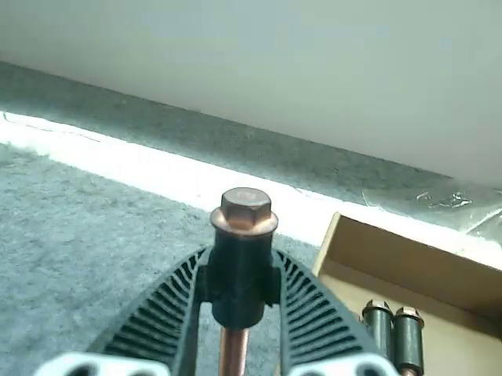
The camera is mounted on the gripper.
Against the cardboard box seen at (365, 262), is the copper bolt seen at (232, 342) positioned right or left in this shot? Left.
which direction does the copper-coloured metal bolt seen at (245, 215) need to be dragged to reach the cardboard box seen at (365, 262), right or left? Right.
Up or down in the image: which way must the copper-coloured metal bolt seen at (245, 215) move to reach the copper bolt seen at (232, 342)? Down.
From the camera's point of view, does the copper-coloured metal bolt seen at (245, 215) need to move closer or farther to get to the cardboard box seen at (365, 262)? Farther.
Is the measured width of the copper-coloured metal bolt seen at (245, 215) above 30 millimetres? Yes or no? No.
